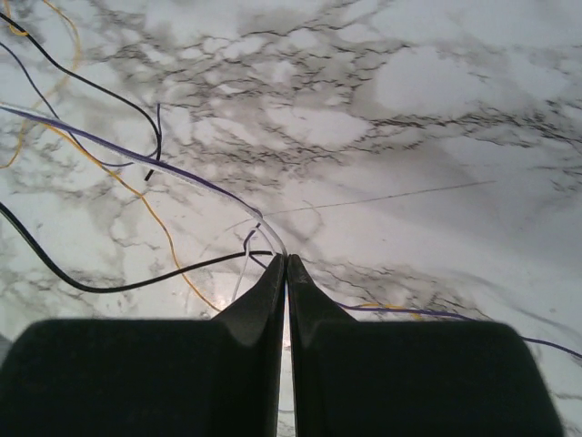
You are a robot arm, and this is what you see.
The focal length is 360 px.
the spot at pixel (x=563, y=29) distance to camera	20 centimetres
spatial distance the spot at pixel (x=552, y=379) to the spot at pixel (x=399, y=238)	12 centimetres
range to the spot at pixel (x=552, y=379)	20 centimetres
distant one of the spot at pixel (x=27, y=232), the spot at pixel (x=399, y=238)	the spot at pixel (x=27, y=232)
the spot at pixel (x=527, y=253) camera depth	21 centimetres
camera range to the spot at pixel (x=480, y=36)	21 centimetres
